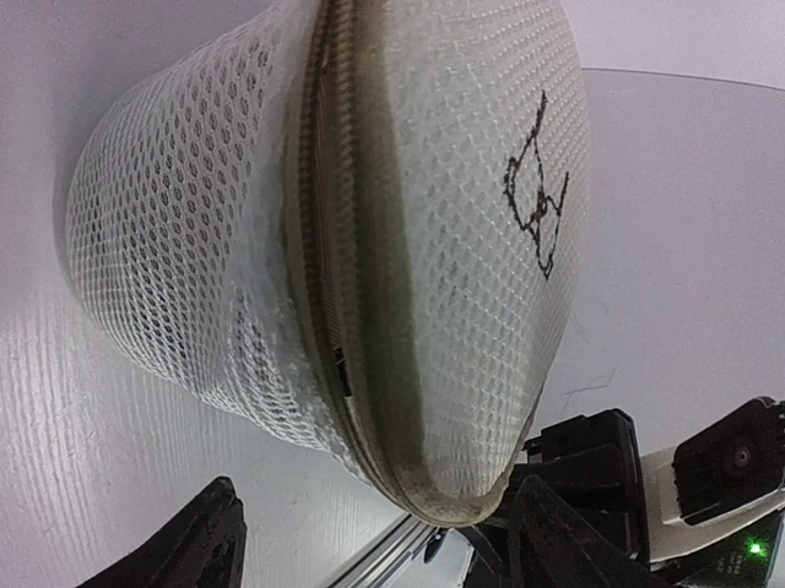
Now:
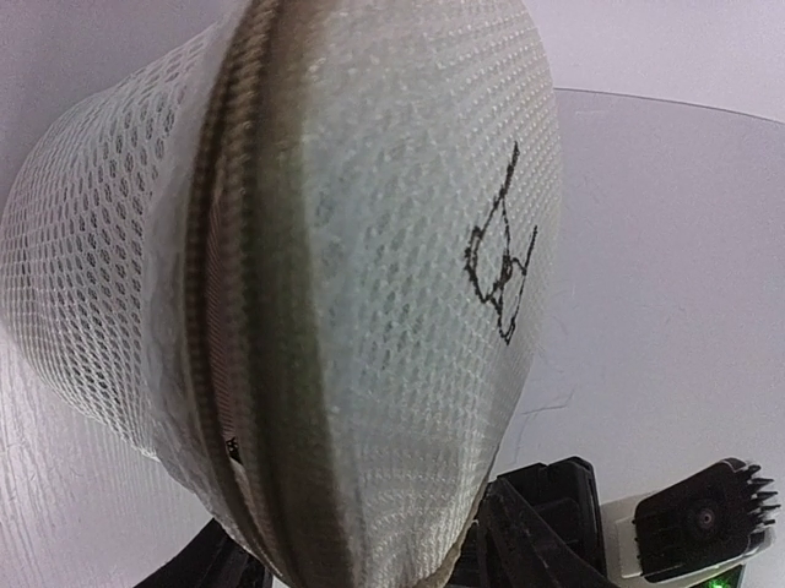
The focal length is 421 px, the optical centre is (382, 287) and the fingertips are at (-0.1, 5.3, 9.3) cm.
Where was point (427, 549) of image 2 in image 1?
[479, 466]
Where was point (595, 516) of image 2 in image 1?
[635, 466]
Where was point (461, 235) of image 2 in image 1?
[500, 162]
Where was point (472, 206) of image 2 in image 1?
[508, 137]
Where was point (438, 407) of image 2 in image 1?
[486, 319]
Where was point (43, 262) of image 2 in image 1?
[117, 213]
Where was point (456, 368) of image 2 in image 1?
[501, 284]
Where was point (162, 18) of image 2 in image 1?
[216, 10]
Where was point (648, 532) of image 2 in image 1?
[687, 473]
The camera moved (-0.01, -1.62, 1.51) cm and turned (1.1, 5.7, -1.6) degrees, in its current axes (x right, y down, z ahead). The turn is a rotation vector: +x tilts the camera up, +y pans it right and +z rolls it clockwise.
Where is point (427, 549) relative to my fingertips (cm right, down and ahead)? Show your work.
In image 1: (479, 466)
Lens distortion: too large to triangulate
Depth by eye ≈ 7.8 cm
Right of the camera ≈ 1.0 cm
Down from the camera ≈ 5.7 cm
From the fingertips = (right, down, depth) − fingertips = (1.0, 5.7, 7.8) − (-0.1, 5.3, 9.3) = (1.1, 0.4, -1.5) cm
Is that point where the fingertips would close? yes
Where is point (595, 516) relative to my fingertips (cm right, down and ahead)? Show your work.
In image 1: (635, 466)
Lens distortion: too large to triangulate
Depth by eye ≈ 14.9 cm
Right of the camera ≈ 9.4 cm
Down from the camera ≈ 10.1 cm
From the fingertips = (right, down, depth) − fingertips = (9.4, 10.1, 14.9) − (-0.1, 5.3, 9.3) = (9.5, 4.8, 5.6) cm
Is that point where the fingertips would close? no
